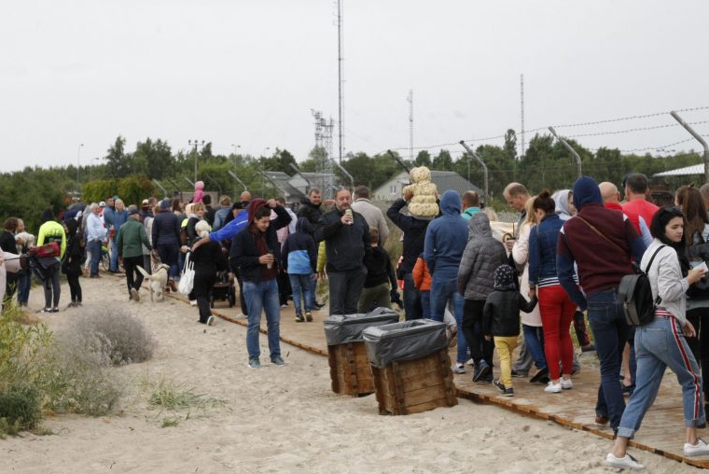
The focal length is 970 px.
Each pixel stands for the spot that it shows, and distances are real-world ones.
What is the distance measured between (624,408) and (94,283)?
1763 centimetres

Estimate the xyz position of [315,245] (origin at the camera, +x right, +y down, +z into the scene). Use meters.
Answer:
(-0.57, 0.13, 14.39)

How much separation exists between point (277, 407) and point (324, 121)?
90.6 feet

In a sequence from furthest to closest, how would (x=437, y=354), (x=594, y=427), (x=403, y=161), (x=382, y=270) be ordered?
1. (x=403, y=161)
2. (x=382, y=270)
3. (x=437, y=354)
4. (x=594, y=427)

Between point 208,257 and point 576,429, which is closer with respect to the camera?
point 576,429

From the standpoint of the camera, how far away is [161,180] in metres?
75.1

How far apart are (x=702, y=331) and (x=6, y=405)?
5.46 meters

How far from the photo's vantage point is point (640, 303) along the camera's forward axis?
6.04 meters

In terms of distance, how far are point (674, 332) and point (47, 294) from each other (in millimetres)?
13299

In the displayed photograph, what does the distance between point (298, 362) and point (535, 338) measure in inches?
145

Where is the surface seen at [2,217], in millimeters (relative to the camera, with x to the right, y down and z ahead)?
(-10636, -578, 29273)

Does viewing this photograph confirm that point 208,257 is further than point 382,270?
Yes

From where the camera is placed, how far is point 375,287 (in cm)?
1170

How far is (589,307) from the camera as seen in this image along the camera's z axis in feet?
22.4

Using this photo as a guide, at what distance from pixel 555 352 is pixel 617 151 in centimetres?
724

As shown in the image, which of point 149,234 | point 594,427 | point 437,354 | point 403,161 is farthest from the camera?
point 149,234

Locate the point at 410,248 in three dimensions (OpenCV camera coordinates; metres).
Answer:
(0.60, 0.13, 10.52)

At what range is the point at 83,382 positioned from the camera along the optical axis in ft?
29.8

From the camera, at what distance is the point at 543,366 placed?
9.04 m

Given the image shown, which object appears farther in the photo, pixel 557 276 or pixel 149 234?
pixel 149 234

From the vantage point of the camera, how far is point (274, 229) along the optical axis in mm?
11503

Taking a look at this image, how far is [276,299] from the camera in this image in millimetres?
11074

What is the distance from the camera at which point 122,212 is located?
22.1 m
